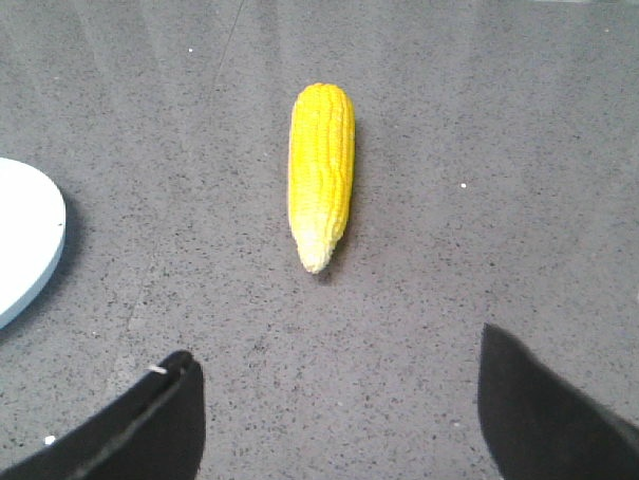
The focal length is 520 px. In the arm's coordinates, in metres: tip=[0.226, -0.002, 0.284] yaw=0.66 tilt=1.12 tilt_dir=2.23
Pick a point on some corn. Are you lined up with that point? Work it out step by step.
Corn: at (322, 118)
Spot straight below the gripper: below the image
Offset right in the image ≈ -0.014 m
Offset up in the image ≈ 0.283 m
Image right, in the arm's axes = (cos(yaw), sin(yaw)) = (cos(0.66), sin(0.66)) = (0.790, 0.613)
Image up, in the arm's axes = (-sin(yaw), cos(yaw)) = (-0.613, 0.790)
Move = offset right × image right + offset up × image up = -0.014 × (0.790, 0.613) + 0.283 × (-0.613, 0.790) = (-0.185, 0.215) m
Goal = tip + move = (0.226, -0.002) + (-0.185, 0.215) = (0.041, 0.213) m
Length of the move = √((-0.185)² + 0.215²) = 0.284 m
Lined up (within 0.02 m)? 0.284 ≥ 0.02, so no
